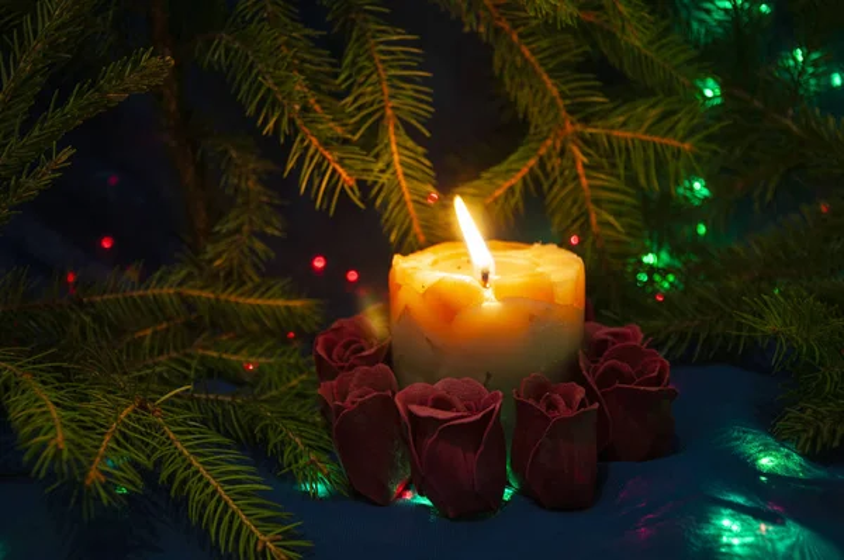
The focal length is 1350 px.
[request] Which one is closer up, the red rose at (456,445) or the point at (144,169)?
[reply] the red rose at (456,445)
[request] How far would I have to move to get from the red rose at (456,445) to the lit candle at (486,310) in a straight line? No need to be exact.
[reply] 55 mm
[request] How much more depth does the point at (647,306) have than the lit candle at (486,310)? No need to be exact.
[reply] 121 mm
